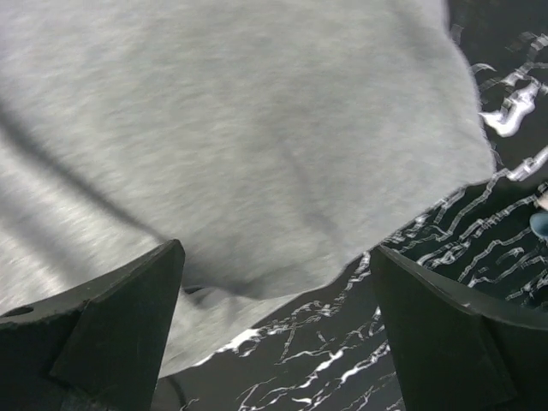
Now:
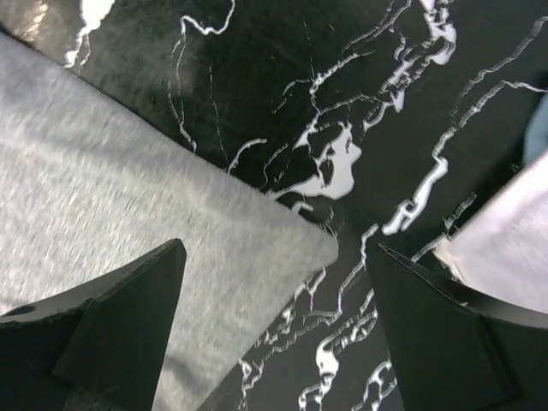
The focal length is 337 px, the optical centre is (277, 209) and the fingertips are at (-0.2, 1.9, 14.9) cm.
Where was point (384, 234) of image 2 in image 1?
[509, 179]
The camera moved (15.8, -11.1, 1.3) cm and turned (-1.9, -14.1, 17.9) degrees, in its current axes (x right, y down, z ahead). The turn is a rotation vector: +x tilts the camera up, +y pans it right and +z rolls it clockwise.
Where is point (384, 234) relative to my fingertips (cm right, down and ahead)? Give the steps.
In image 1: (509, 179)
Lens distortion: small
Corrected for the turn = (509, 179) rotated by (1.9, 14.1, -17.9) degrees = (631, 57)
Parallax in x = 631 - 384 = 247 px
Pixels from centre = 631 - 277 = 354 px
Depth = (focal length * move right - pixels from centre * move ahead) / parallax = (337 * 15.8 - 354 * 1.3) / 247 = (5324.6 - 460.2) / 247 = 4864.4 / 247 = 19.7 cm
Right of the camera = (x - centre x) * depth / focal length = (384 - 277) * 19.7 / 337 = 6.3 cm
Down from the camera = (y - centre y) * depth / focal length = (234 - 209) * 19.7 / 337 = 1.5 cm
Offset = (right, down, depth) - fingertips = (6.3, 1.5, 19.7) - (-0.2, 1.9, 14.9) = (6.5, -0.4, 4.8) cm
Between the fingers? no
